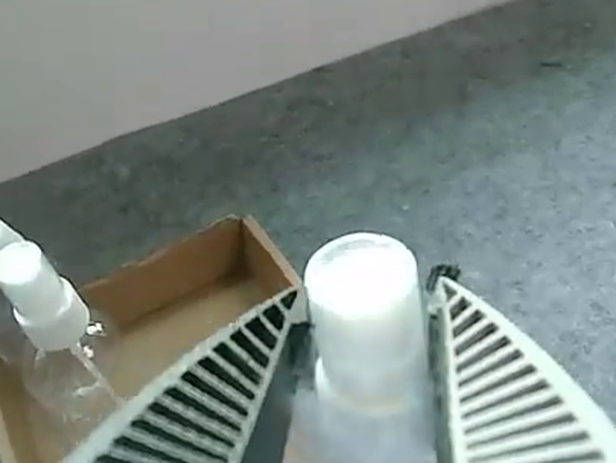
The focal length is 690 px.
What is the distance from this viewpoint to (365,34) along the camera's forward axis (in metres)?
0.551

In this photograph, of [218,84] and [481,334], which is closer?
[481,334]

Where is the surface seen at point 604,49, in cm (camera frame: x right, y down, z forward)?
(24.3, -14.9, 55.0)

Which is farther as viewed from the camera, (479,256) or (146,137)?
(146,137)

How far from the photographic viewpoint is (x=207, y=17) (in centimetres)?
47.2

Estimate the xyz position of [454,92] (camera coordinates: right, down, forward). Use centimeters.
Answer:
(11.3, -10.7, 52.2)

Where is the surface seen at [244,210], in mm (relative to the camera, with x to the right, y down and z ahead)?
(-41, -13, 447)

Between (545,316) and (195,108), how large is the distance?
11.48 inches

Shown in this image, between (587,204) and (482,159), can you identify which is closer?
(587,204)

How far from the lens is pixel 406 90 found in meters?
0.527

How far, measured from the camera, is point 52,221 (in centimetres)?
45.0

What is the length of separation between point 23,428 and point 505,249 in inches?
10.96

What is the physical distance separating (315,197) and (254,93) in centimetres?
12.5

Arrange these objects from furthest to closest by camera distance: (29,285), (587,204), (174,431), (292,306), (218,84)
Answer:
1. (218,84)
2. (587,204)
3. (29,285)
4. (292,306)
5. (174,431)

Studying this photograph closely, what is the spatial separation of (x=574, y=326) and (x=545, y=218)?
3.19 inches

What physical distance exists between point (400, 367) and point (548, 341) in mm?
283

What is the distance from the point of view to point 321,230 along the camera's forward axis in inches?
17.03

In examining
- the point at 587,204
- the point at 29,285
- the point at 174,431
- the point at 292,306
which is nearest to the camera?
the point at 174,431

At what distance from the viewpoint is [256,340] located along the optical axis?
0.385 feet

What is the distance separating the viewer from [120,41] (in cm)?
45.3

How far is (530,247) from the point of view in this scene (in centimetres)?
41.4

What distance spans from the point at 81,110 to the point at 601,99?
0.377 m

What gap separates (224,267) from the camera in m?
0.401
